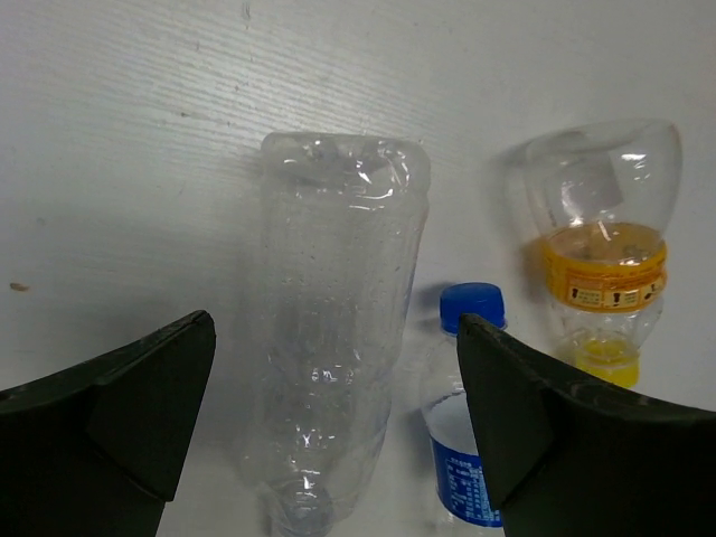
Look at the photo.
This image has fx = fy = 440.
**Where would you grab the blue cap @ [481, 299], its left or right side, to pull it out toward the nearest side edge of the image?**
Right.

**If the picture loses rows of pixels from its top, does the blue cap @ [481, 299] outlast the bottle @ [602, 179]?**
Yes.

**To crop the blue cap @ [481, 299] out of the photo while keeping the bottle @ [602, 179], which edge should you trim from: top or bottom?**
Bottom.

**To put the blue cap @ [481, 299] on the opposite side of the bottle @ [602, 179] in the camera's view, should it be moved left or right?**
Right.

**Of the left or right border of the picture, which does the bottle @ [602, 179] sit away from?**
Left.

